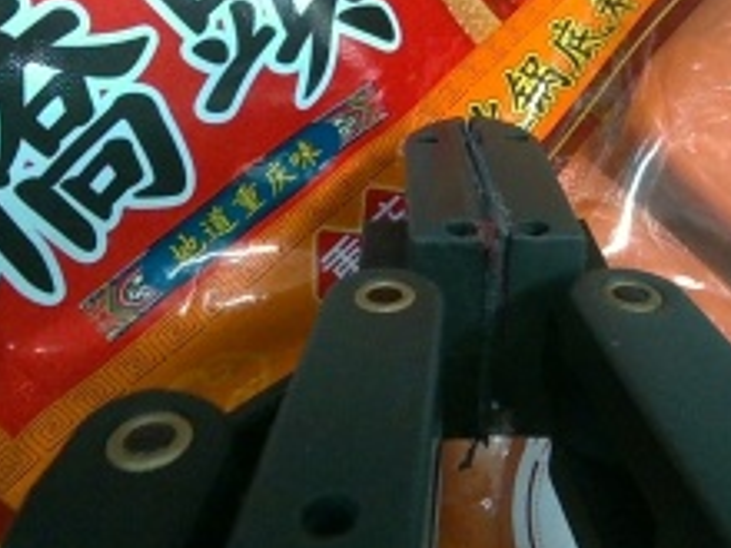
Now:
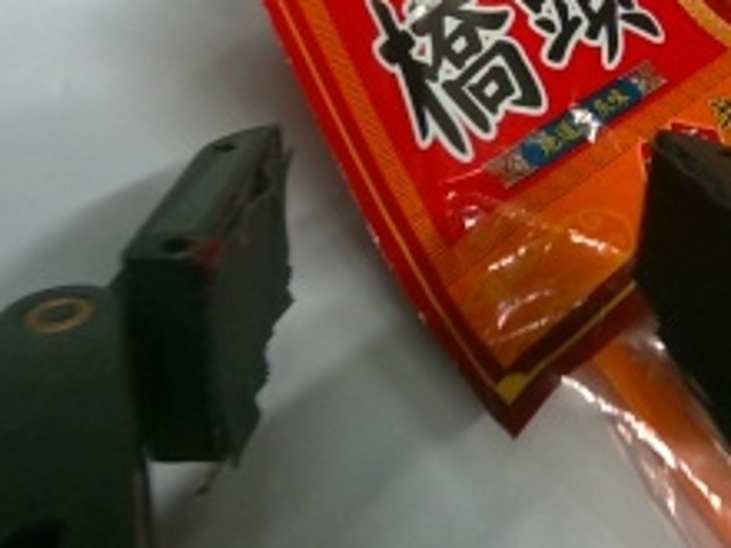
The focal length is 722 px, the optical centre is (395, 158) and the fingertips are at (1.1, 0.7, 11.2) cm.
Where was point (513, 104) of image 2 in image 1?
[138, 197]
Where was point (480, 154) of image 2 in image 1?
[76, 286]
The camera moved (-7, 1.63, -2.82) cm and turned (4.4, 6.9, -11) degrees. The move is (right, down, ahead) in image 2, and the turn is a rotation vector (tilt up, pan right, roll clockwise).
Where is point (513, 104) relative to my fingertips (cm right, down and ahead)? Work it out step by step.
Match in image 1: (138, 197)
Lens distortion: small
Without the rotation = (138, 197) rotated by (-4.4, -6.9, 11) degrees = (26, 195)
Disparity in x = 26 - 513 = -487 px
Pixels from centre = 26 - 395 = -369 px
Depth = (focal length × move right - pixels from centre × move ahead) / disparity = (722 × (-7) - (-369) × (-2.82)) / (-487) = (-5054 - 1040.58) / (-487) = -6094.58 / (-487) = 12.5 cm
Right of the camera = (x - centre x) × depth / focal length = (513 - 395) × 12.5 / 722 = 2.0 cm
Down from the camera = (y - centre y) × depth / focal length = (104 - 158) × 12.5 / 722 = -0.9 cm
Offset = (right, down, depth) - fingertips = (2.0, -0.9, 12.5) - (1.1, 0.7, 11.2) = (0.9, -1.6, 1.3) cm
Between the fingers? no
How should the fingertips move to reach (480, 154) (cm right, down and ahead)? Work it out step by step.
Match in image 1: (76, 286)
Lens distortion: small
Without the rotation = (76, 286) rotated by (-4.4, -6.9, 11) degrees = (-66, 277)
Disparity in x = -66 - 480 = -546 px
Pixels from centre = -66 - 395 = -461 px
Depth = (focal length × move right - pixels from centre × move ahead) / disparity = (722 × (-7) - (-461) × (-2.82)) / (-546) = (-5054 - 1300.02) / (-546) = -6354.02 / (-546) = 11.6 cm
Right of the camera = (x - centre x) × depth / focal length = (480 - 395) × 11.6 / 722 = 1.4 cm
Down from the camera = (y - centre y) × depth / focal length = (154 - 158) × 11.6 / 722 = -0.1 cm
Offset = (right, down, depth) - fingertips = (1.4, -0.1, 11.6) - (1.1, 0.7, 11.2) = (0.3, -0.8, 0.4) cm
Between the fingers? maybe
